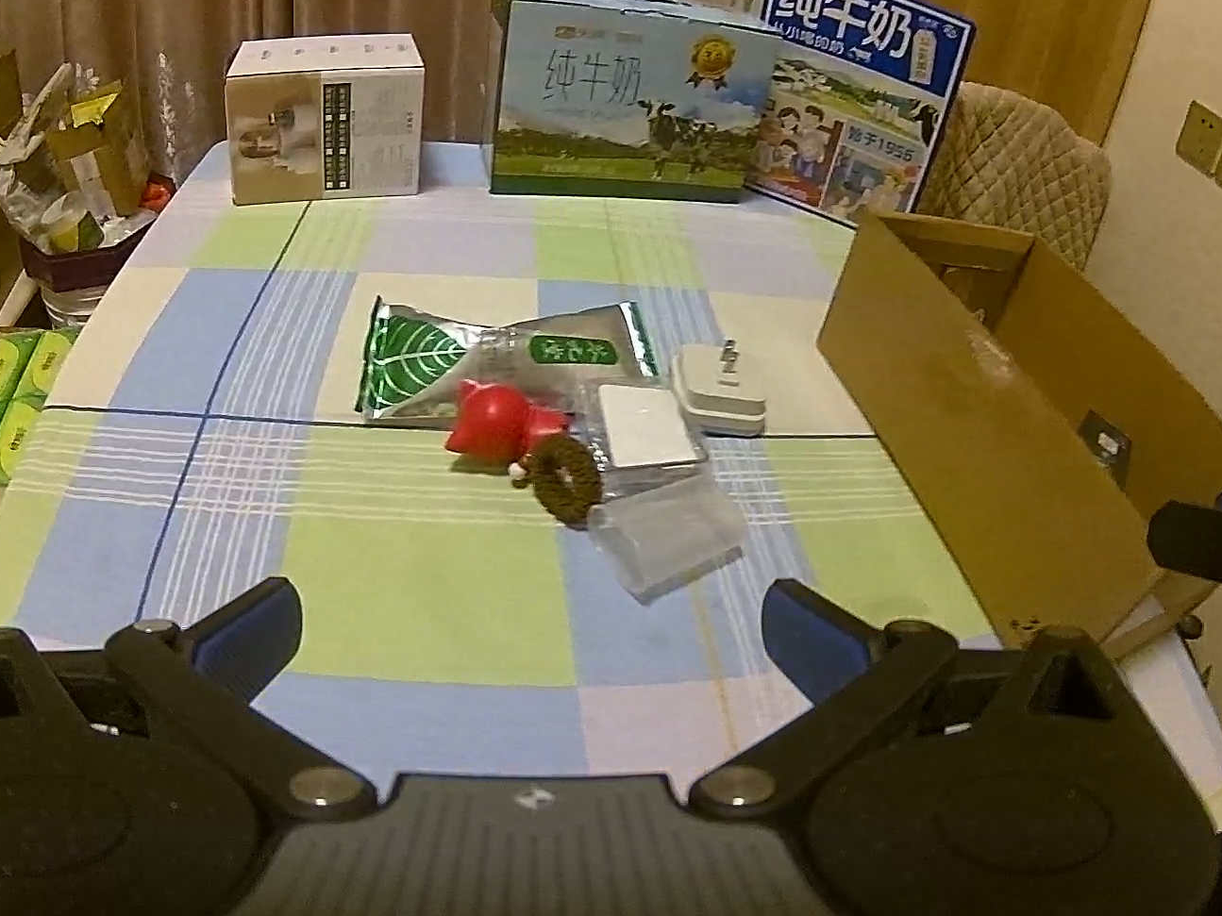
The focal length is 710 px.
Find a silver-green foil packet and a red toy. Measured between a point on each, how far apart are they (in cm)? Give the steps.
Silver-green foil packet: at (418, 358), depth ≈ 42.9 cm
Red toy: at (502, 422), depth ≈ 39.5 cm
Difference across the image ≈ 6.6 cm
Depth difference = 42.9 − 39.5 = 3.4 cm
Straight-line distance = √(difference across the image² + depth difference²) = √(6.6² + 3.4²) = 7.4 cm
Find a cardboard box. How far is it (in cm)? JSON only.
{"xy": [324, 115], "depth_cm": 56.6}
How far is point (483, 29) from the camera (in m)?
1.381
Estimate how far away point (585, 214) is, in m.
0.658
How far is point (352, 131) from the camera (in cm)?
58.4
